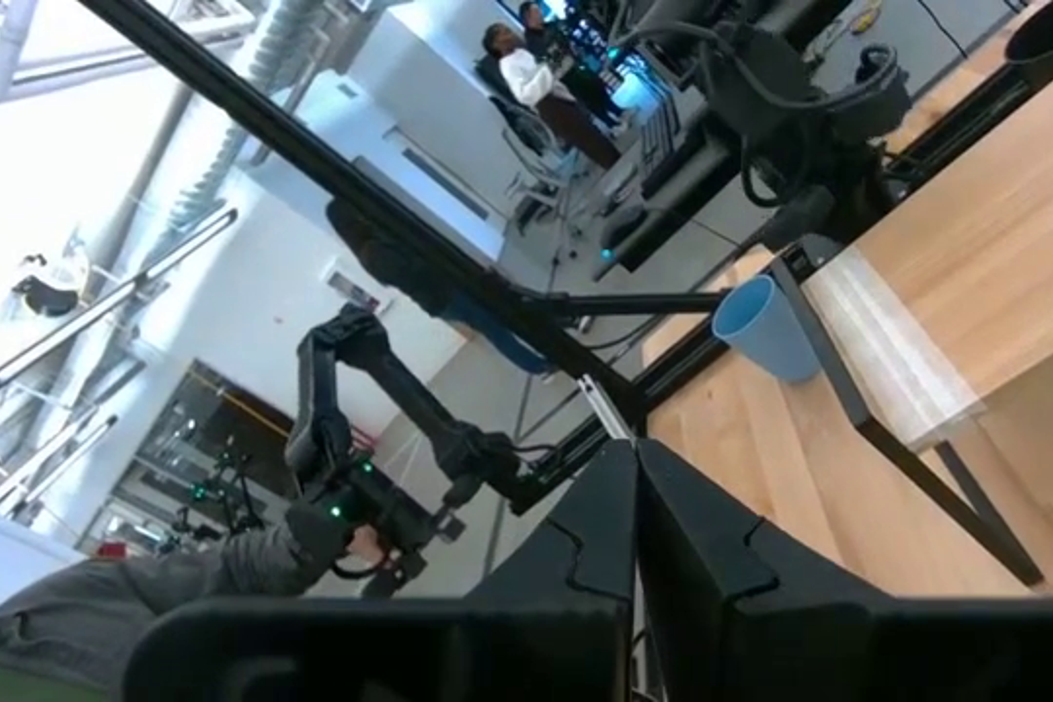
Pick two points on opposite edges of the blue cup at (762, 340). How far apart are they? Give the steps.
Real size ≈ 10.6 cm
Edges: (736, 287), (782, 380)
Size in pixels = √((782 - 736)² + (380 - 287)²) = 104 px
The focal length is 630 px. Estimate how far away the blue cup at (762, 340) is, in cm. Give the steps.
Distance = focal length × real size / size in pixels = 630 × 10.6 / 104 = 64.2 cm
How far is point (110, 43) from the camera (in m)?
3.337
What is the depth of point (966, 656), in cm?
3.6
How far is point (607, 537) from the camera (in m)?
0.070
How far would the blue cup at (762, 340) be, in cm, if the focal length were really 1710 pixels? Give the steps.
Distance = focal length × real size / size in pixels = 1710 × 10.6 / 104 = 174.3 cm
